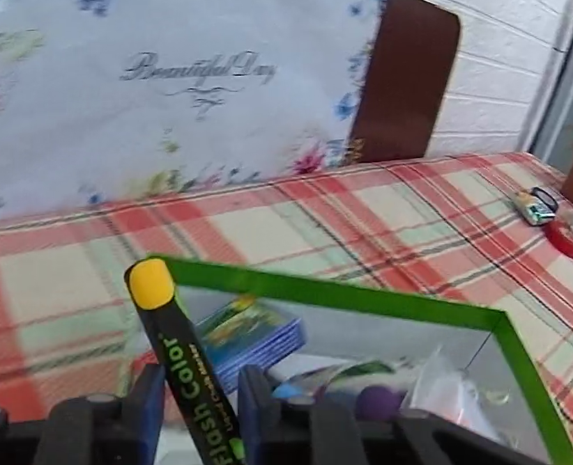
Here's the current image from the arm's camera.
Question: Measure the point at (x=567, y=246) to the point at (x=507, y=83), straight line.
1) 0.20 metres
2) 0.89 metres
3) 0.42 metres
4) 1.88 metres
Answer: 3

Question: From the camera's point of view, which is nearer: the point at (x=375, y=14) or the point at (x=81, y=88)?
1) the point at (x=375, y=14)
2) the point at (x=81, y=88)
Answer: 2

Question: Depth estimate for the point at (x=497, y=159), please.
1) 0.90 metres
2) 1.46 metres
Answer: 1

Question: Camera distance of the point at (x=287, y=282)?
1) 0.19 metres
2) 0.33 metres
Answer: 2

